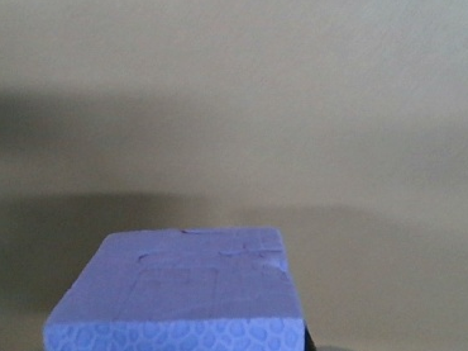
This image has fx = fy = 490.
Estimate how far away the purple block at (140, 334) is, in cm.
11.0
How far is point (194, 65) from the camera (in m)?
0.238
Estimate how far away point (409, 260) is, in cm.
25.3
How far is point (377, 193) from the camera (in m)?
0.246
